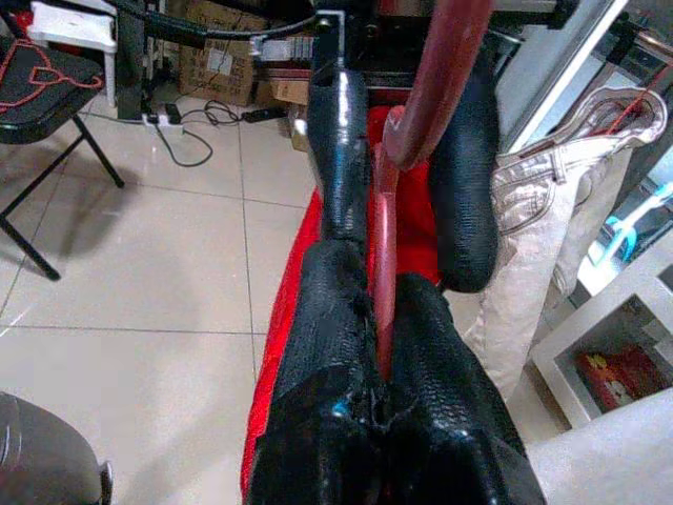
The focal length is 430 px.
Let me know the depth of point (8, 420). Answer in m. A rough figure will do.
approx. 0.31 m
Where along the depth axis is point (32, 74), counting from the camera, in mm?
approx. 892 mm
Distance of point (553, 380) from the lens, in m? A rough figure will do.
approx. 1.15 m
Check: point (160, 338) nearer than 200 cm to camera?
yes
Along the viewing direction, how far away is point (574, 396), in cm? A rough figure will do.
approx. 111 cm
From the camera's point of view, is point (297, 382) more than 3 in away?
no
